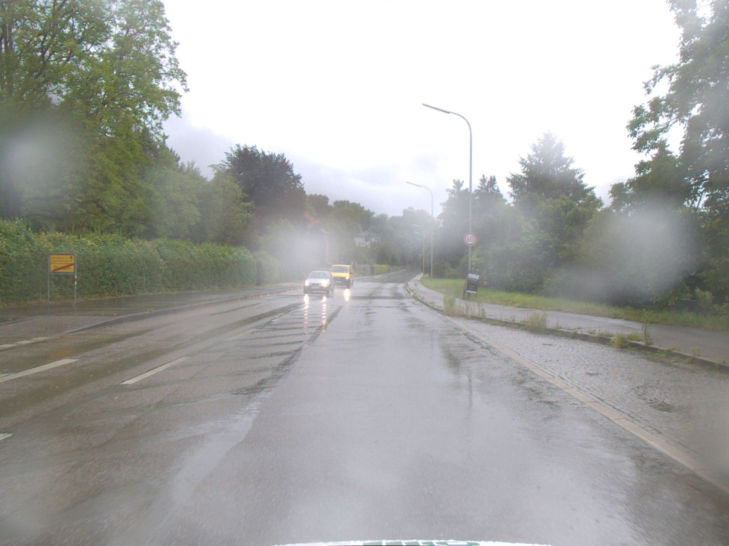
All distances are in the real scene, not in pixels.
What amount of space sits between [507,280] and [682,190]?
21.8 metres

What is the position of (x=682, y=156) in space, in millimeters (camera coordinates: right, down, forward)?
(9066, -3180, 20745)

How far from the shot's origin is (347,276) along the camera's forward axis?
63.1m

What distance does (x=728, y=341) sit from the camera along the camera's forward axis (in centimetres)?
1461

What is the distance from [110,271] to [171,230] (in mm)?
11395

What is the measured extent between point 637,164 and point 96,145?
2978 centimetres

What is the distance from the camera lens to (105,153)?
42.2 m

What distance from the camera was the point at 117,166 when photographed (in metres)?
37.0

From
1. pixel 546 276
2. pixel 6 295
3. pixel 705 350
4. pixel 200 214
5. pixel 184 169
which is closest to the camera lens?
pixel 705 350

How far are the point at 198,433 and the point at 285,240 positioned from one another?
60.7 meters

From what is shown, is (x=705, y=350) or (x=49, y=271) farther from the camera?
(x=49, y=271)

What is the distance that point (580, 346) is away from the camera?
1509cm

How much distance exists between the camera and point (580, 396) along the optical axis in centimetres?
884

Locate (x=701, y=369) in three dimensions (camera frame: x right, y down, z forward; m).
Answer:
(5.53, 1.51, 11.94)

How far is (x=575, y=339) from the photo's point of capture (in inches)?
660

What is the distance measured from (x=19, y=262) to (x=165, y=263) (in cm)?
1247

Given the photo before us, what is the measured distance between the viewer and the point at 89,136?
39.8 metres

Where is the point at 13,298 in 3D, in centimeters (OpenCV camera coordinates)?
(-1160, 81, 2462)

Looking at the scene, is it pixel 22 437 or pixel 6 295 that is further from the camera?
pixel 6 295

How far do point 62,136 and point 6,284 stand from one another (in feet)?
49.4

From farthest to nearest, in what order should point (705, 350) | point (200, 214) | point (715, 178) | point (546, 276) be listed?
point (200, 214)
point (546, 276)
point (715, 178)
point (705, 350)

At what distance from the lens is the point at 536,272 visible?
37208mm
